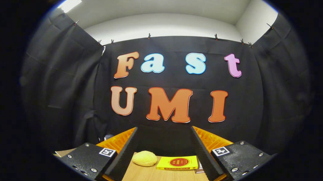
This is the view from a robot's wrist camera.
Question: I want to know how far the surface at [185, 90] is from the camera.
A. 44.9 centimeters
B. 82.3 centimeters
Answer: B

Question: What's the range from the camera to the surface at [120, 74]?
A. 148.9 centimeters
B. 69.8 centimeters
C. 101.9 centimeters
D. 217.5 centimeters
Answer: C

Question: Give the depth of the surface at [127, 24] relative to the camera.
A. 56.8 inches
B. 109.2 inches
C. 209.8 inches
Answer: A

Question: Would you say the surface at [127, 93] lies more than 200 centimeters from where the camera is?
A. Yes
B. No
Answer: B

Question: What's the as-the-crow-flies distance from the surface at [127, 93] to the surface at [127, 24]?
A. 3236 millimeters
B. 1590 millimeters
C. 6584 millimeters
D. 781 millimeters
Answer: B

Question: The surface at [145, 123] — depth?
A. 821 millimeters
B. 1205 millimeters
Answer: A

